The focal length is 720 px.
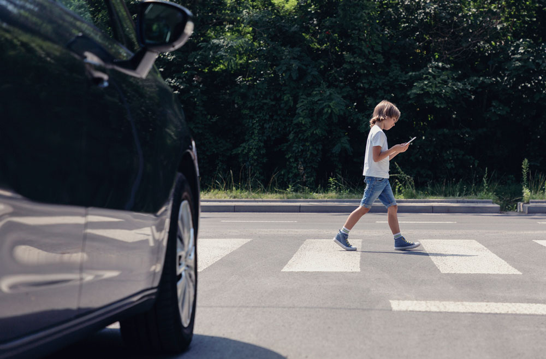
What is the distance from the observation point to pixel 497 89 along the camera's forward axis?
20.2m

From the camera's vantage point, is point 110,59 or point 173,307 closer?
point 110,59

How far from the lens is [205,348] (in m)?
3.88

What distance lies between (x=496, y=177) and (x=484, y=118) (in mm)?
1771

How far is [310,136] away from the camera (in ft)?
64.9

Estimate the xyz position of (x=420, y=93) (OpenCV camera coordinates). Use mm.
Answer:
(3958, -2306, 19359)

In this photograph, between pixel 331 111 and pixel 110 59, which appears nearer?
pixel 110 59

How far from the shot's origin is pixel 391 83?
66.3ft

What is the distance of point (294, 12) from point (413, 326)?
17775 millimetres

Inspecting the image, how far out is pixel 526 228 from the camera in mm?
11211

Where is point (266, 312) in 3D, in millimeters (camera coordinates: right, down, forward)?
(-42, 897, 4867)

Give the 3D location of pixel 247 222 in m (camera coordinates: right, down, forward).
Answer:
(-0.46, 0.77, 12.94)

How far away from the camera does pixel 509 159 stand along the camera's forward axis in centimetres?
2145

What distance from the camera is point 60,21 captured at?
2.46m

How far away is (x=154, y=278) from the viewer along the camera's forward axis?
3.20 m

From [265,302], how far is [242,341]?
1.15m

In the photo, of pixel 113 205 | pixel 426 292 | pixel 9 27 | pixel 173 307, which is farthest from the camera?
pixel 426 292

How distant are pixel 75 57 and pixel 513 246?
713cm

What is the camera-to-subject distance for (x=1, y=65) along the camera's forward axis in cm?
191

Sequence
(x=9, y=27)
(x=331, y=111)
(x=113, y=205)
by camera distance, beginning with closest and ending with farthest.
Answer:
(x=9, y=27), (x=113, y=205), (x=331, y=111)

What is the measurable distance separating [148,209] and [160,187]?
192 mm

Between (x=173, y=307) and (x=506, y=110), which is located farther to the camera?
(x=506, y=110)

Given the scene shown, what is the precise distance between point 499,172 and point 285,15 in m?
7.89
